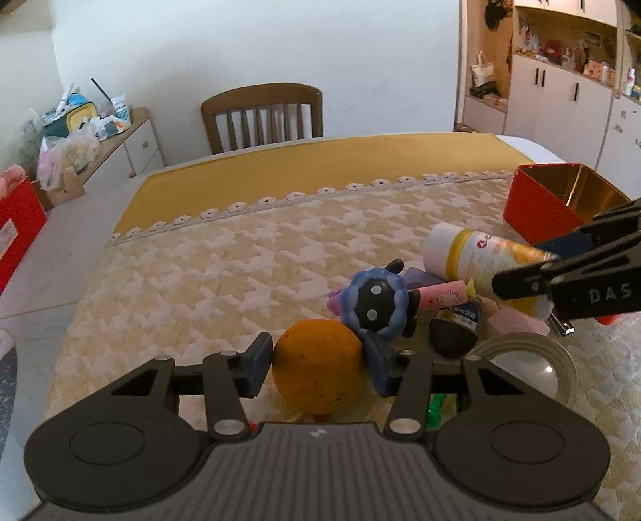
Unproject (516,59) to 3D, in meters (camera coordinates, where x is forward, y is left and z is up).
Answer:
(1.574, -1.615, 1.683)

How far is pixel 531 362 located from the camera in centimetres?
13.7

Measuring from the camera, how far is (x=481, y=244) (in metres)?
0.191

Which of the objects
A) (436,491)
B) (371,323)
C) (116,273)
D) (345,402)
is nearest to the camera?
(436,491)

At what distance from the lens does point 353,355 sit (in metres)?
0.141

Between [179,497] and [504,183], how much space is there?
45.3cm

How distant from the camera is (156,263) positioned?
0.277m

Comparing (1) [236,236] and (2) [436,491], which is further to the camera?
(1) [236,236]

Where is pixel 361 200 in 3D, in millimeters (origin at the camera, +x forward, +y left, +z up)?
(329, -49, 75)

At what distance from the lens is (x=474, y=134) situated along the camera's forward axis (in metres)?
0.496

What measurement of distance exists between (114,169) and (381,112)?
1009mm

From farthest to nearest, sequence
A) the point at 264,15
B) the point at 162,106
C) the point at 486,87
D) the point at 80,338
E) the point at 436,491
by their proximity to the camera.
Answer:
the point at 486,87
the point at 162,106
the point at 264,15
the point at 80,338
the point at 436,491

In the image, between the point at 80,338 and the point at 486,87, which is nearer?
the point at 80,338

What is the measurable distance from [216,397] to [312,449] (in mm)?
33

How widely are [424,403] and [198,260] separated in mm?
255

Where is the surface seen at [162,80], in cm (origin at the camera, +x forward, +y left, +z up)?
(82.5, 56.4, 67.6)

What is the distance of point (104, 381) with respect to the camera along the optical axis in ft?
0.590

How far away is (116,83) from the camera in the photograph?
0.766 metres

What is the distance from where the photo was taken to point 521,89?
1678 mm

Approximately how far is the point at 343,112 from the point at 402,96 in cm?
27.2

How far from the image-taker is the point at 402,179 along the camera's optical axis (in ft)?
1.176

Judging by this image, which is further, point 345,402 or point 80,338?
point 80,338

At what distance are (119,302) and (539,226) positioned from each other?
421 mm
